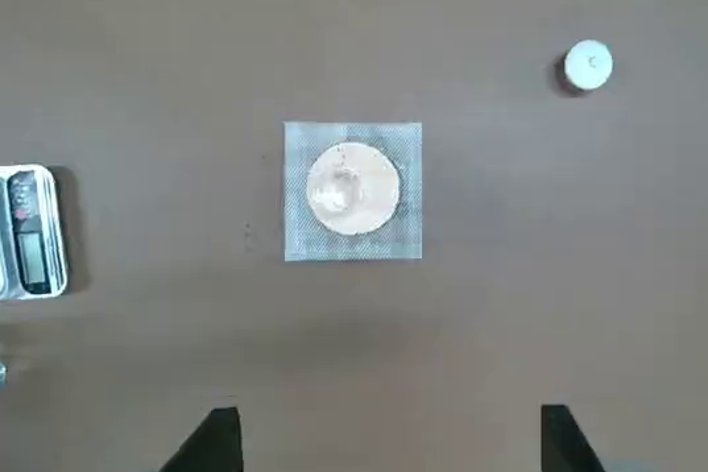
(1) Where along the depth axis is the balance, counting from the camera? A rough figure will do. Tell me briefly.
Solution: Around 568 mm.
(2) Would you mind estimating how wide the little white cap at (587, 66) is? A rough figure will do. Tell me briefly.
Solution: Close to 51 mm.
